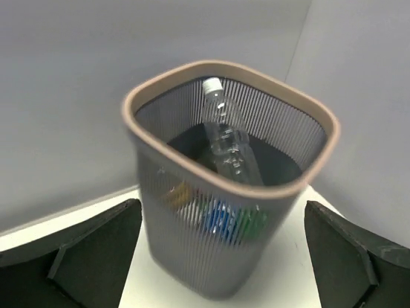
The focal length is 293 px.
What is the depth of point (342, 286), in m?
0.095
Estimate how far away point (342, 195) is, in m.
0.745
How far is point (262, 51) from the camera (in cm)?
65.1
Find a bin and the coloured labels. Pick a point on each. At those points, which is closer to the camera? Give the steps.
Bin: pixel (195, 269), depth ≈ 44.6 cm
Coloured labels: pixel (221, 220), depth ≈ 32.9 cm
Depths: 32.9 < 44.6
Closer: coloured labels
